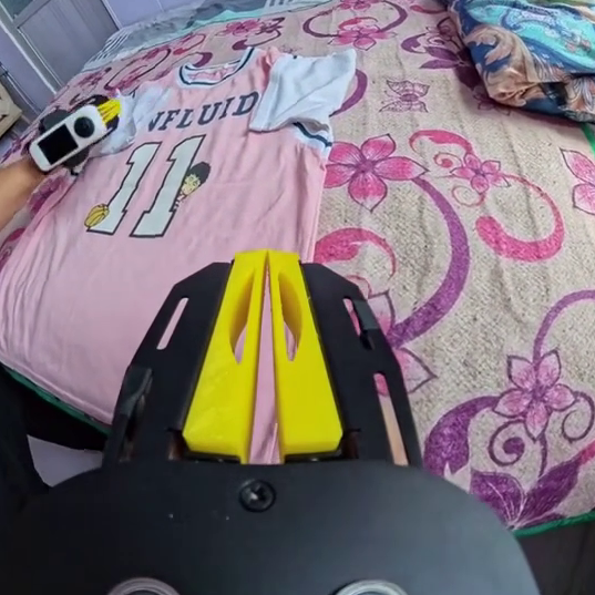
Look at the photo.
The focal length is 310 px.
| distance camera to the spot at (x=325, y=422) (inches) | 3 |
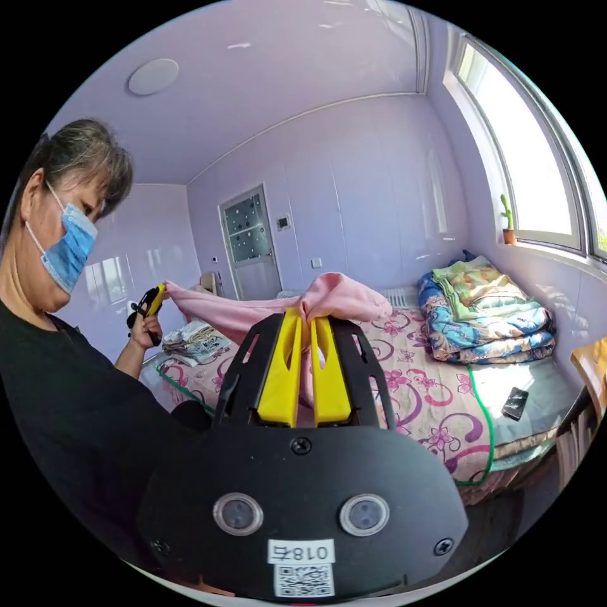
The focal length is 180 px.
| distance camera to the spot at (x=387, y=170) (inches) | 55 |
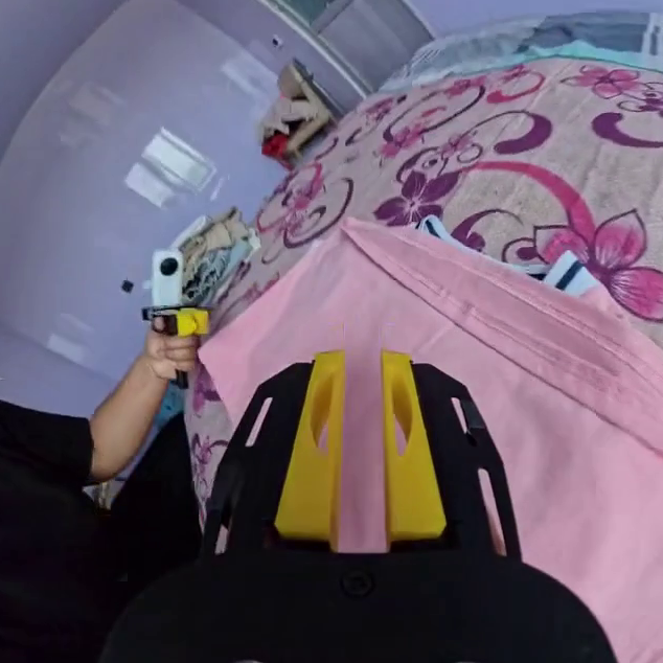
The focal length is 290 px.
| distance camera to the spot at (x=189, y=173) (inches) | 100 |
